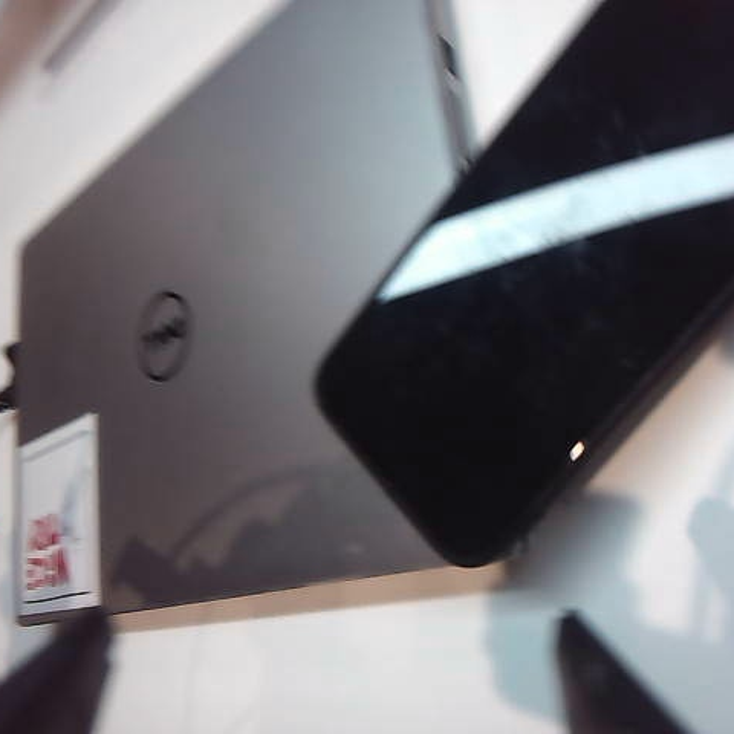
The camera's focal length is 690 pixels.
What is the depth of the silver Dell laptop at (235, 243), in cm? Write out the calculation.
Actual span: about 22.3 cm
Opposite edges: (227, 595), (240, 49)
Span in the image = sqrt((240 - 227)^2 + (595 - 49)^2) = 546 px
Depth = focal length * actual span / span in the image = 690 * 22.3 / 546 = 28.2 cm
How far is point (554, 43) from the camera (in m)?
0.214
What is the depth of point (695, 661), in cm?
16.6
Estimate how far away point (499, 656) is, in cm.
20.2
